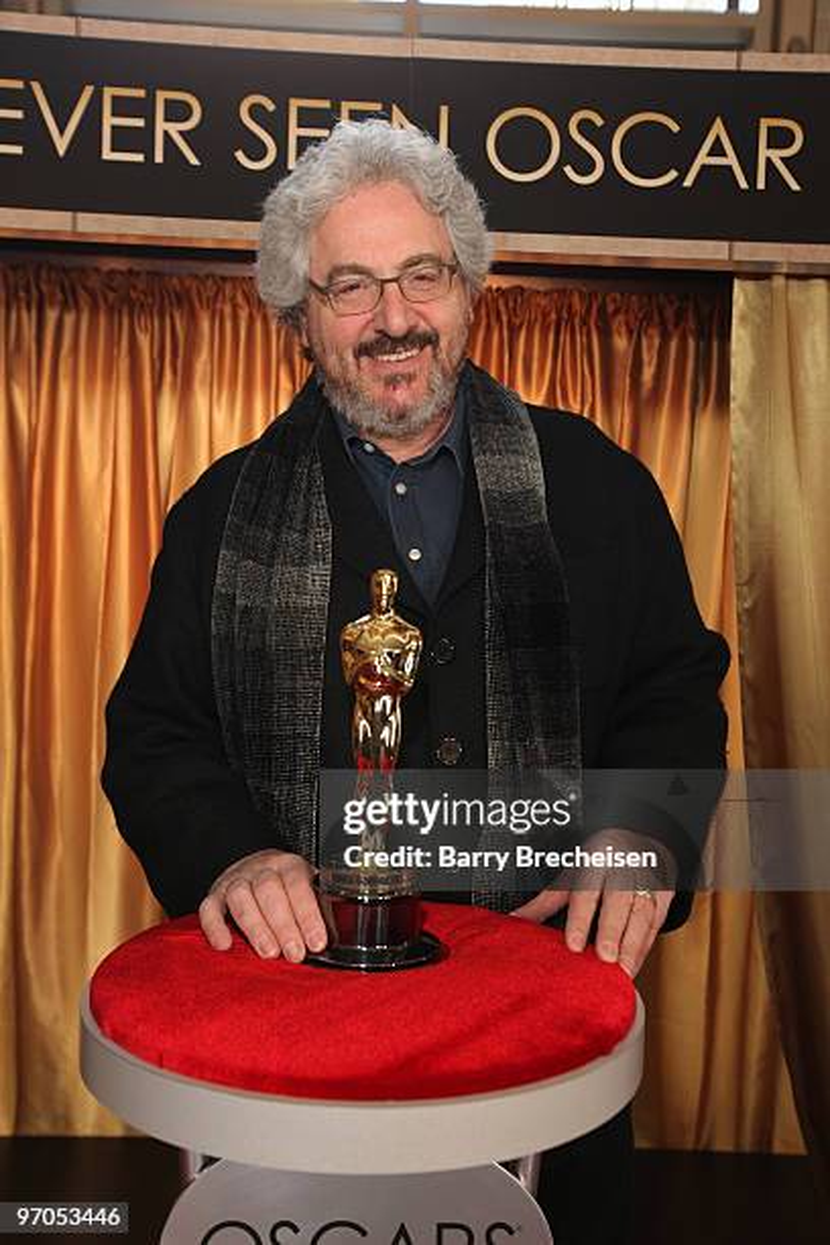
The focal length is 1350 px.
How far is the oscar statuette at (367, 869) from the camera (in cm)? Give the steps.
Edge pixels: (393, 571), (357, 971)
Physical size ~ 29.5 cm
Size in pixels = sqrt((393 - 357)**2 + (971 - 571)**2) = 402 px
Depth = focal length * physical size / size in pixels = 1350 * 29.5 / 402 = 99.1 cm
